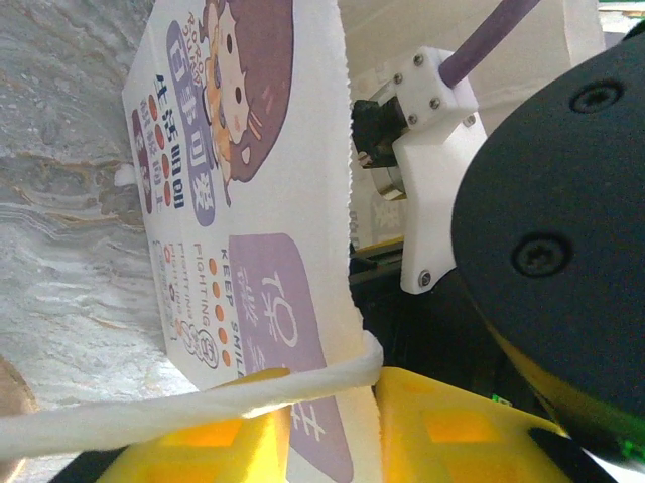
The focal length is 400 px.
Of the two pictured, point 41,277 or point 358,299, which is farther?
point 41,277

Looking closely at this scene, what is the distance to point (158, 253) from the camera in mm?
279

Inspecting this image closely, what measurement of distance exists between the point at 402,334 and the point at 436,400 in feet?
0.232

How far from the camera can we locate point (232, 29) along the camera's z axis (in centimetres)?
12.9

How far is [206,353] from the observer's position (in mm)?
216

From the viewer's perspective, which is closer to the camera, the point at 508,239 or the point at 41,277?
the point at 508,239

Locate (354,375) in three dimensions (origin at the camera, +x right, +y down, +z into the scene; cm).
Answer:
(0.6, 2.8, 8.3)

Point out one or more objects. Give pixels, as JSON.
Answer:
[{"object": "white rope handle", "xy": [151, 413]}]

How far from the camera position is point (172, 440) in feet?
0.201

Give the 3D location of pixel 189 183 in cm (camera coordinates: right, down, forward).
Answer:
(-6.8, -2.9, 19.4)

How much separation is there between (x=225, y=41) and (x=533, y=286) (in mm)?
130

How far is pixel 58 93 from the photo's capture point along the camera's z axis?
28.0 cm

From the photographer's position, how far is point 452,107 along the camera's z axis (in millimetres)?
139

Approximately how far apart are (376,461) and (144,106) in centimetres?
24.0

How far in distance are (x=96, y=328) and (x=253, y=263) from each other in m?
0.213

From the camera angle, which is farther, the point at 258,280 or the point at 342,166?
the point at 258,280

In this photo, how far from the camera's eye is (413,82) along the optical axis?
14.1 cm

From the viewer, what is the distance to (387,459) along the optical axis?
7.7 centimetres
